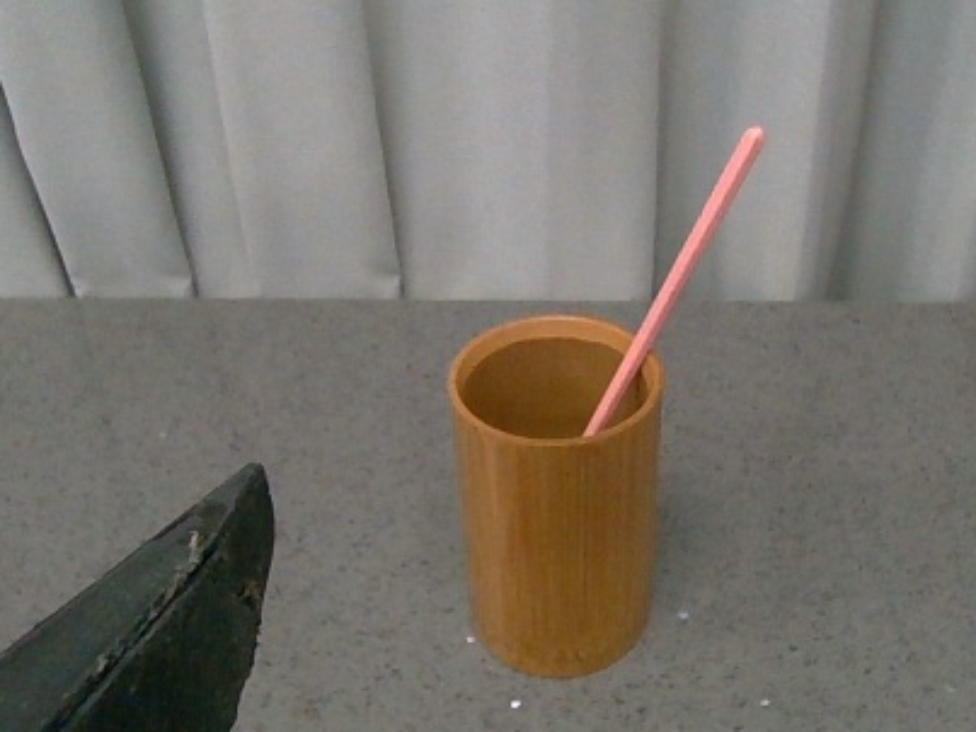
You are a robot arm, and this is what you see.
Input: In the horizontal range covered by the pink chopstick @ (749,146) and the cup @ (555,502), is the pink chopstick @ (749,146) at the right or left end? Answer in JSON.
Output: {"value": "right"}
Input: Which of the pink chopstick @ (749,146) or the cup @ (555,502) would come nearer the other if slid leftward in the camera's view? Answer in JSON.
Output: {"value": "the pink chopstick"}
